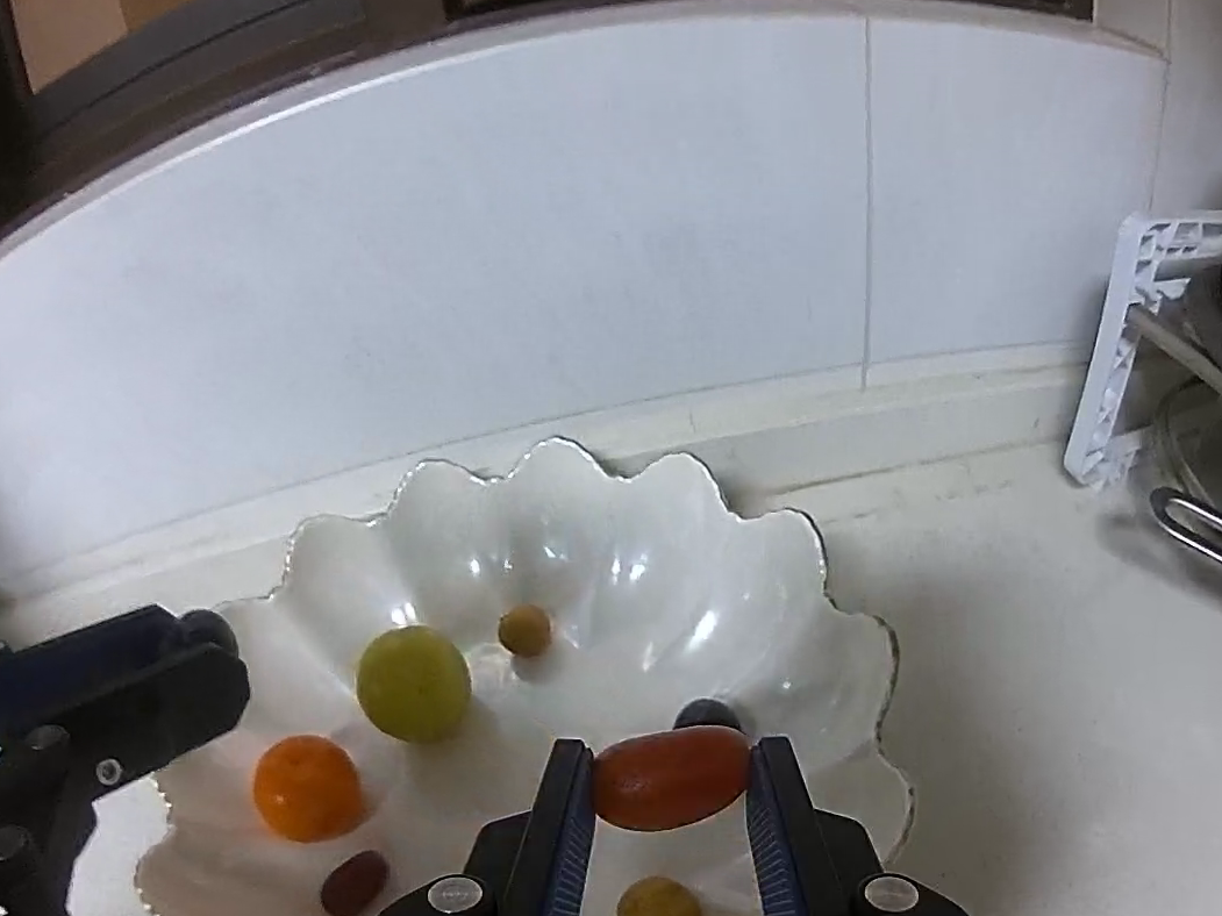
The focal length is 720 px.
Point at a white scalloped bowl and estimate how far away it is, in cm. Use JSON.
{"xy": [674, 598], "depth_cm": 30.4}
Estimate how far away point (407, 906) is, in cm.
7.4
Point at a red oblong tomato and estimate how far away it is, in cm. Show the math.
Position in the image: (656, 781)
Endpoints: (663, 731), (682, 826)
Size in pixels = sqrt((682 - 663)^2 + (826 - 731)^2) = 97 px
Physical size: about 1.7 cm
Depth = focal length * physical size / size in pixels = 720 * 1.7 / 97 = 12.6 cm
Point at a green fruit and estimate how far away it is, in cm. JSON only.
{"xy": [411, 677], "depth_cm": 26.8}
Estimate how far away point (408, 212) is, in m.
0.261
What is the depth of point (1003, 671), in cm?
29.4
